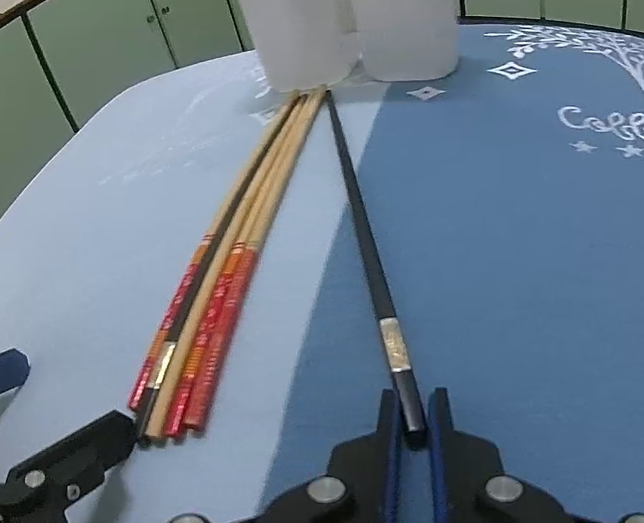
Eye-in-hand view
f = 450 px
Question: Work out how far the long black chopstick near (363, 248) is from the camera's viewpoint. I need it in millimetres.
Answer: 173

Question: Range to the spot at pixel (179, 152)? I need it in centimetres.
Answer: 29.5

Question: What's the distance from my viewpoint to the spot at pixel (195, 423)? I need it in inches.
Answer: 5.4

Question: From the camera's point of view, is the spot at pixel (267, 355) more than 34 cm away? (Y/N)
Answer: N

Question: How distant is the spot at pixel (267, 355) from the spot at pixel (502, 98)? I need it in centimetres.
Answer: 19.9

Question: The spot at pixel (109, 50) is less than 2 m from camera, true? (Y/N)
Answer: Y

